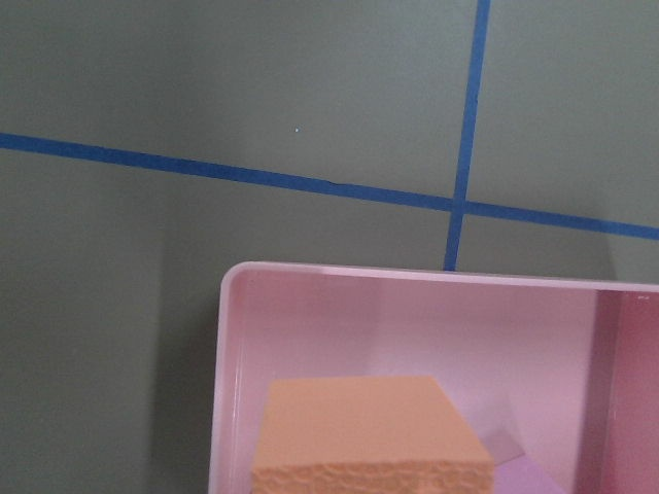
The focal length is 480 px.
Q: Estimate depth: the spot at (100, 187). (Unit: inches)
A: 12.8
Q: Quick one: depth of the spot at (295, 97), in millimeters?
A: 341
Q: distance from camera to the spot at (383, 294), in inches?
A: 14.1
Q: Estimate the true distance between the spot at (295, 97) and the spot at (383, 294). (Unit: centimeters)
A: 15.8
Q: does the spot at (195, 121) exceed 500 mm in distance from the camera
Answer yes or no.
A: No.
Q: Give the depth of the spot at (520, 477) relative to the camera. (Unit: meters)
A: 0.364
